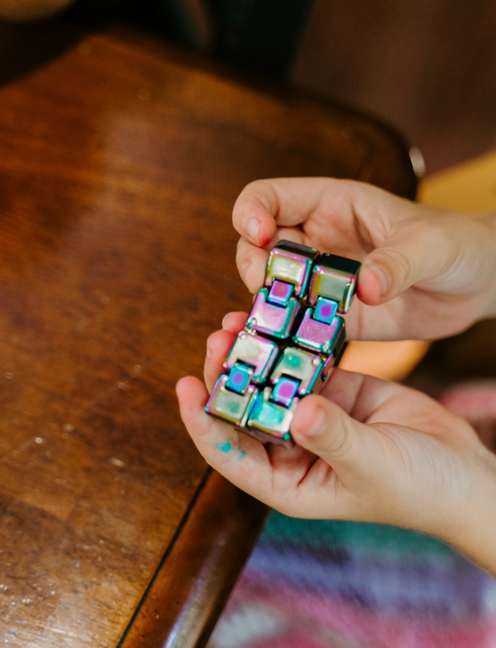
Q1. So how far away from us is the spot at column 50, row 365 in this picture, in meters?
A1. 0.311 m

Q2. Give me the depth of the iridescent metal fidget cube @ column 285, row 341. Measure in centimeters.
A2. 29.0 cm

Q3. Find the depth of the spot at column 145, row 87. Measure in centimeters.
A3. 39.8 cm

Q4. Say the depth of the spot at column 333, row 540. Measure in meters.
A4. 0.380 m

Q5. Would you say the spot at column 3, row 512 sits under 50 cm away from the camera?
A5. yes

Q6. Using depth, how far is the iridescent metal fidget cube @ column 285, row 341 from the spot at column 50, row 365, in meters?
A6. 0.095 m

